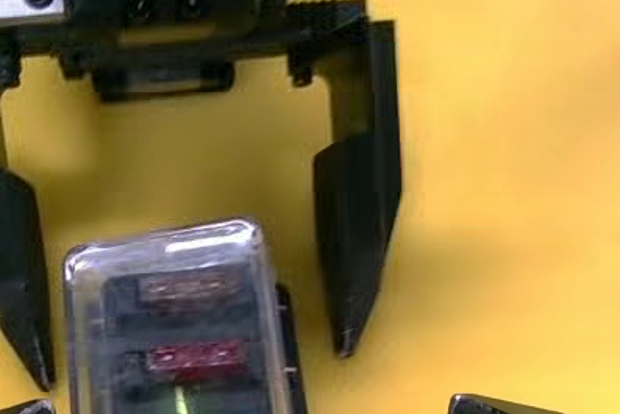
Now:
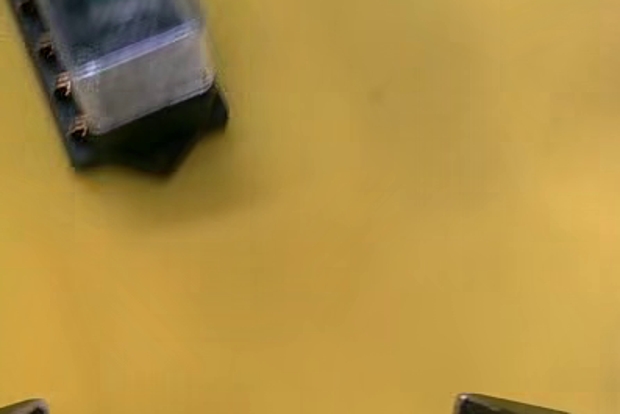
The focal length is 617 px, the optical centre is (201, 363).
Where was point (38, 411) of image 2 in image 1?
on the gripper
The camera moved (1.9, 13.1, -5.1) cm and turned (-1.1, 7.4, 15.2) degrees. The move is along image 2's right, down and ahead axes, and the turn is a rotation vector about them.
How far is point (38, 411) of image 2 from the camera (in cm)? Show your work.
Match in image 1: it moves with the camera, so can't triangulate
Depth by eye: about 9.9 cm
